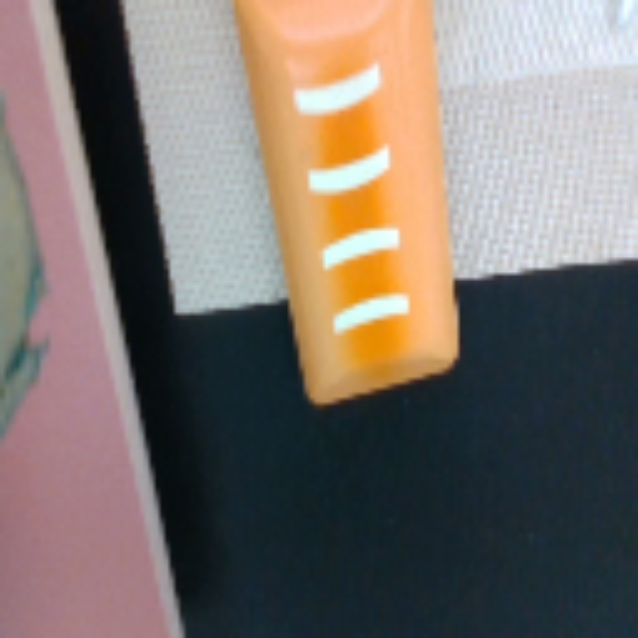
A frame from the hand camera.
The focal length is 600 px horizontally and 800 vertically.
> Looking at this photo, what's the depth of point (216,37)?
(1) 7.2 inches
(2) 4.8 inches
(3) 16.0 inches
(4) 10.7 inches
(1)
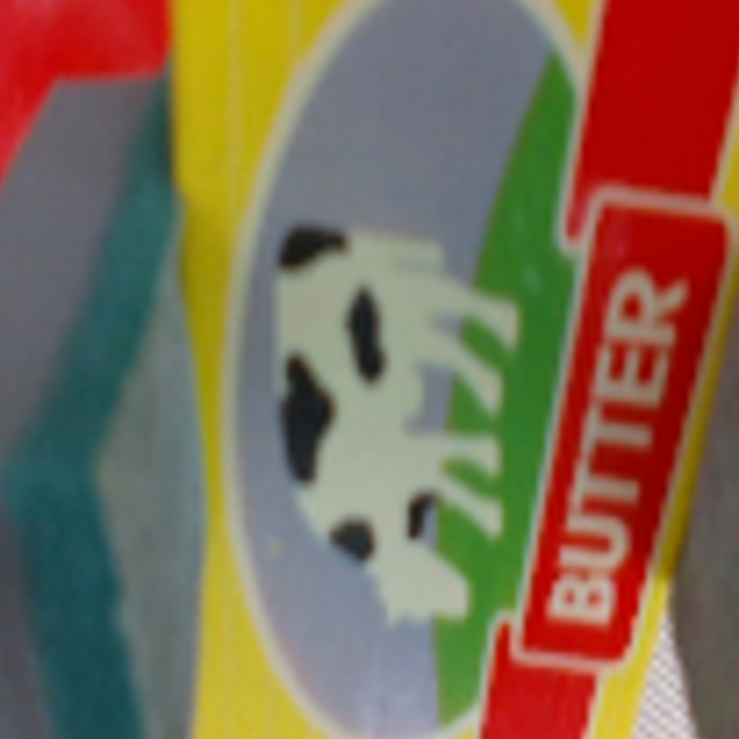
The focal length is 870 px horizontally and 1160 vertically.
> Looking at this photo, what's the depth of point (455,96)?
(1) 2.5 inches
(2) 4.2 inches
(1)
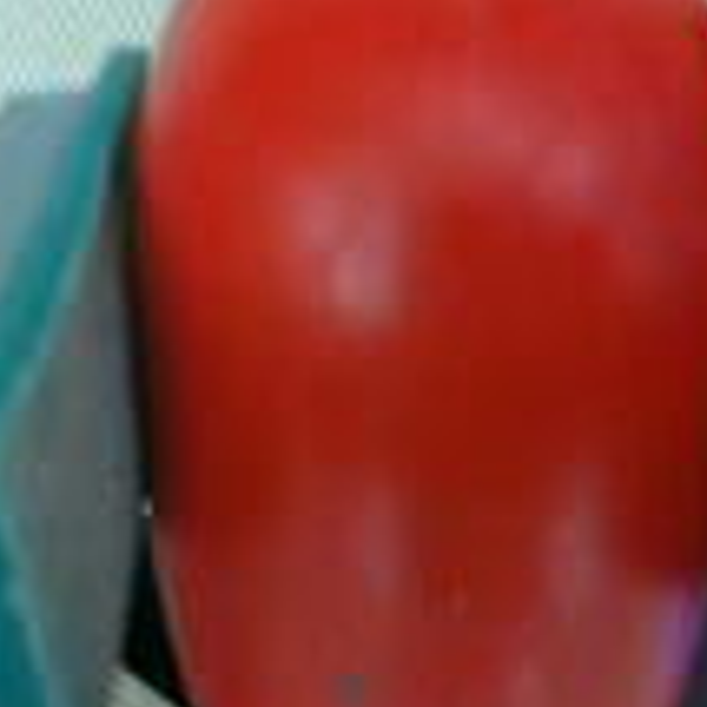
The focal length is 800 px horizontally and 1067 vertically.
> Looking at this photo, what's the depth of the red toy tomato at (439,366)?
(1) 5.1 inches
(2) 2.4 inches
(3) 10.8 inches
(2)
